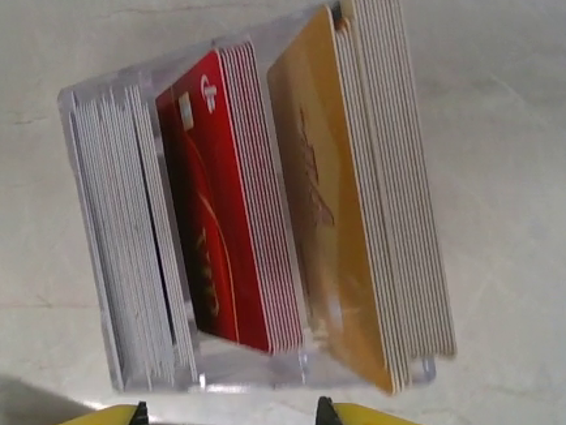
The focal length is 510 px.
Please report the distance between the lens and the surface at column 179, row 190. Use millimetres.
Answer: roughly 175 millimetres
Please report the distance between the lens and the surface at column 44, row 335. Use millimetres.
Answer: roughly 214 millimetres
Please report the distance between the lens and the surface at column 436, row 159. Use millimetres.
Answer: roughly 196 millimetres
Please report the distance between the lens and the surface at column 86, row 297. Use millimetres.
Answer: roughly 211 millimetres
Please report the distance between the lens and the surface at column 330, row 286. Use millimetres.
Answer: roughly 141 millimetres
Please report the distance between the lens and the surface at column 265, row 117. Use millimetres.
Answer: roughly 141 millimetres
